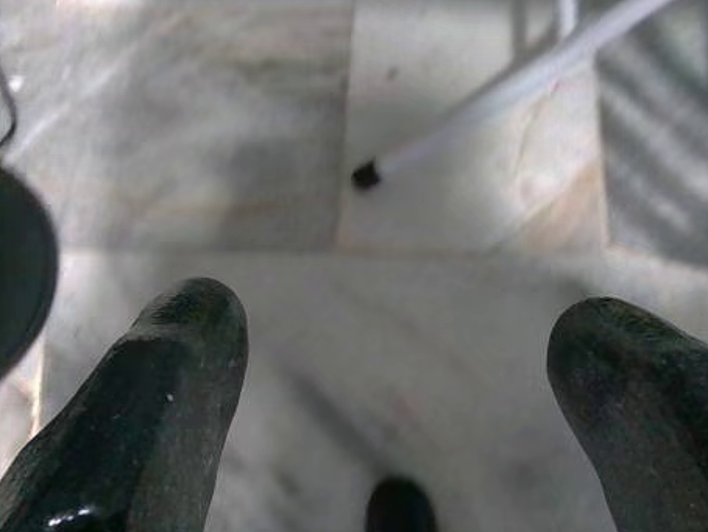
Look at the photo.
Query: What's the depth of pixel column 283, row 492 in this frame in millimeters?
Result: Estimated at 630mm.
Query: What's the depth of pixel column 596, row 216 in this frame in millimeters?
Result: Estimated at 712mm.
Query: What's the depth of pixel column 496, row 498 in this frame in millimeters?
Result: Estimated at 630mm.
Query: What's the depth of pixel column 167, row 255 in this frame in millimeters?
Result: Estimated at 694mm.
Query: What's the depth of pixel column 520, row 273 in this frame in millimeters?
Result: Estimated at 692mm.
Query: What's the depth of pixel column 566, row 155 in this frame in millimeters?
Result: Estimated at 729mm.
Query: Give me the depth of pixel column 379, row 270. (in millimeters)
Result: I'd estimate 686mm.
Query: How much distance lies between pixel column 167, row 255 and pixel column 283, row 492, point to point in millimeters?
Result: It's about 279mm.
